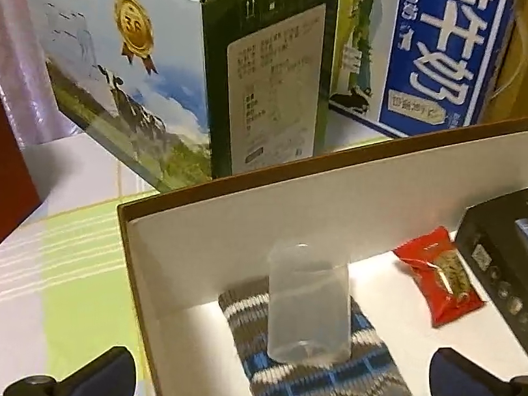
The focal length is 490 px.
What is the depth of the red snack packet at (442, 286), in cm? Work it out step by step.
True span ≈ 6.8 cm
Endpoints: (418, 237), (458, 318)
Span in pixels = √((458 - 418)² + (318 - 237)²) = 90 px
Distance = focal length · true span / span in pixels = 490 · 6.8 / 90 = 37.0 cm
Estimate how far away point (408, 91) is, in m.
0.43
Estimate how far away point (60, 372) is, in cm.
30.8
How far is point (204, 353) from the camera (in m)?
0.32
